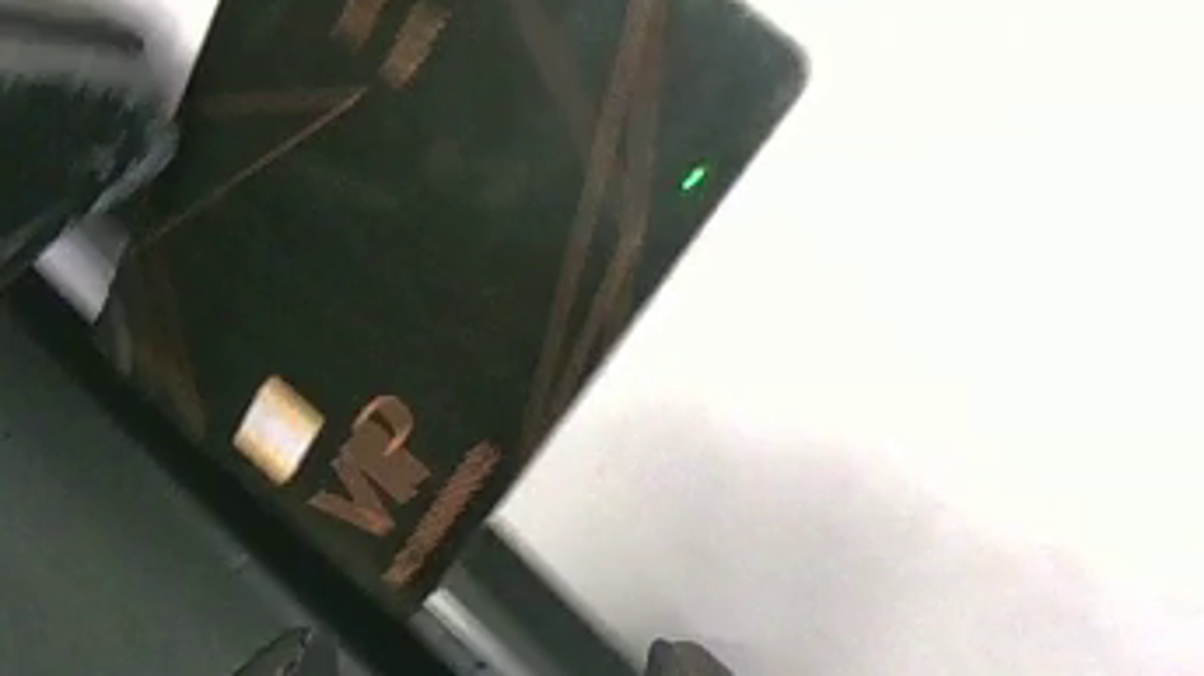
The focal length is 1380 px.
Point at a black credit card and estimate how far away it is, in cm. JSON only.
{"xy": [470, 110], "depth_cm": 13.3}
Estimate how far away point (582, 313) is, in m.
0.137
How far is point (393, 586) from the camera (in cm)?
16.8
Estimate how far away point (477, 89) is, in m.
0.131
